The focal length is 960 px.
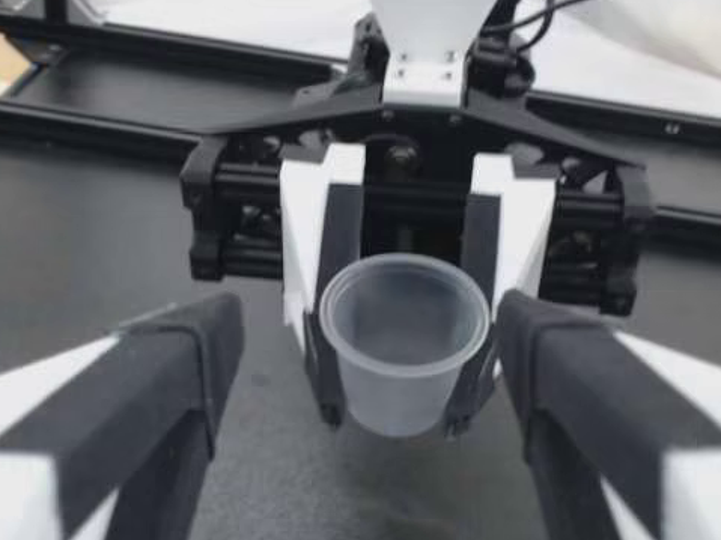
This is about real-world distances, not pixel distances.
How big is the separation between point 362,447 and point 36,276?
0.731 ft

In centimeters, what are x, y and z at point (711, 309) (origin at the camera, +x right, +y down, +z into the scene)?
(22.5, 2.5, 61.4)

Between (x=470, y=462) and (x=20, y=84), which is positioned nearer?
(x=470, y=462)

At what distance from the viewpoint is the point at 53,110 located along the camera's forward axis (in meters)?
0.691

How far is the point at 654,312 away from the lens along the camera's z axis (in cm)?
60.2

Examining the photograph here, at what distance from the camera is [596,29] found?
0.976 meters

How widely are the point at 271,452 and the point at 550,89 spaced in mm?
539

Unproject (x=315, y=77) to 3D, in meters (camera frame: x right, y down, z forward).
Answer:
(-0.039, -0.167, 0.842)

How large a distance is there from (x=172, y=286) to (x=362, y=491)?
0.613 feet

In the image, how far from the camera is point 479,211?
27.7 centimetres

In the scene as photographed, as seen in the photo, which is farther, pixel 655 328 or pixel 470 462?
pixel 655 328

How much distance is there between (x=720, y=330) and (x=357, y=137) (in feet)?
1.224

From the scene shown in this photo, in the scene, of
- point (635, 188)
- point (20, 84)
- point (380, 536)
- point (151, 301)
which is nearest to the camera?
point (635, 188)

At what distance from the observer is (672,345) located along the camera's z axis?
57.5 centimetres

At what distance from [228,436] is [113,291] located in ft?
0.446

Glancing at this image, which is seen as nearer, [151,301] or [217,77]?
[151,301]

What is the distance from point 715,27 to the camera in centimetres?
94.6

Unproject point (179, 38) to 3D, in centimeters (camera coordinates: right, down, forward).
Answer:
(-15.9, -20.4, 85.2)

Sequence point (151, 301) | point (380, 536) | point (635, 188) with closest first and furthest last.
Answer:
point (635, 188)
point (380, 536)
point (151, 301)

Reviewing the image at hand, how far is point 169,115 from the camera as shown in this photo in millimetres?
757

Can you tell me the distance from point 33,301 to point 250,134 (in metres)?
0.272

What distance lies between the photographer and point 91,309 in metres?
0.533

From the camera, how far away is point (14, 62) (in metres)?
0.851
